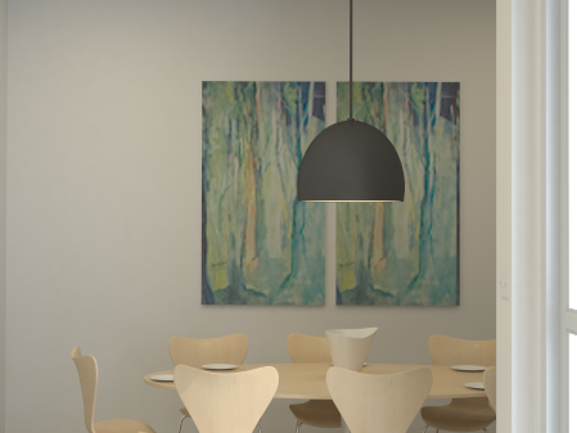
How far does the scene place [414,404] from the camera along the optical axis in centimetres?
553

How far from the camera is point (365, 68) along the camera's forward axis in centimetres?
770

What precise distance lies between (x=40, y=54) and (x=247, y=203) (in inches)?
67.7

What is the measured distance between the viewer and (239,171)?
300 inches

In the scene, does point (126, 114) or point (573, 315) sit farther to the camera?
point (126, 114)

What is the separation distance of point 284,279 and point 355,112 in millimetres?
1219

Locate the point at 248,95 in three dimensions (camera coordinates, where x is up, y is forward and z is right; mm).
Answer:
(813, 7636, -270)

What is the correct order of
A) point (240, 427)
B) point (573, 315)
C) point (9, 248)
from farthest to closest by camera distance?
point (9, 248) > point (240, 427) > point (573, 315)

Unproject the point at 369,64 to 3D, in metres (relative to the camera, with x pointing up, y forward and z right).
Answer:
(1.02, 7.71, 0.54)

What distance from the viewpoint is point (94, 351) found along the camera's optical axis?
760 cm

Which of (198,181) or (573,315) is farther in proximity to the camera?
(198,181)

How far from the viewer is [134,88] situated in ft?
25.0

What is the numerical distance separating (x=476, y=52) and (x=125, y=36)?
7.77 ft

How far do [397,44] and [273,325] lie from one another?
81.7 inches

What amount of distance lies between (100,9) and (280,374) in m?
2.83

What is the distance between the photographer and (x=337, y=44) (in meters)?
7.69

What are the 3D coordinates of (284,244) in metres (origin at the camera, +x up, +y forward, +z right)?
(-0.19, 7.65, -0.03)

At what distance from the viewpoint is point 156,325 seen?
25.0 ft

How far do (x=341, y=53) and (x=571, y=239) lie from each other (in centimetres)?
362

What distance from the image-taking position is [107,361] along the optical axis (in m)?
7.60

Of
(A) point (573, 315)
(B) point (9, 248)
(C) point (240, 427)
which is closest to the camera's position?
(A) point (573, 315)

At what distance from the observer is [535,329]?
15.1 feet
